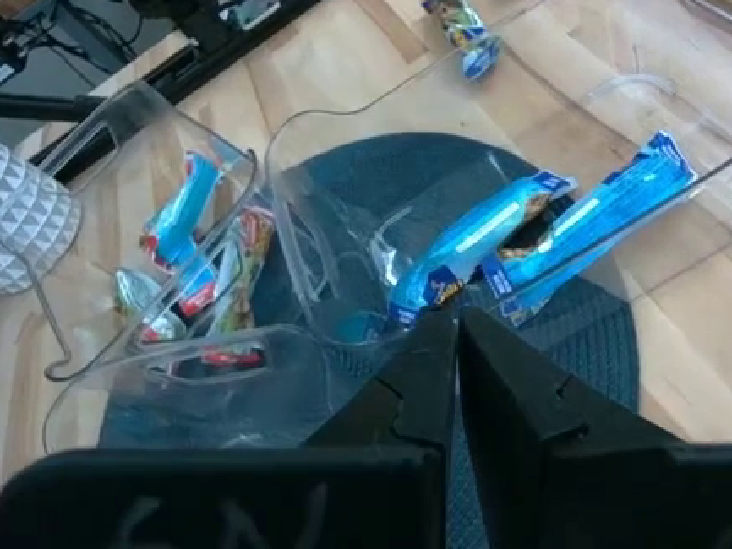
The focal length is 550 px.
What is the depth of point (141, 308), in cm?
42.1
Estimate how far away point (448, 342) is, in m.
0.088
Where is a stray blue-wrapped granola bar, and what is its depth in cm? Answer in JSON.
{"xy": [658, 174], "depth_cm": 30.0}
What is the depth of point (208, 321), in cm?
37.1
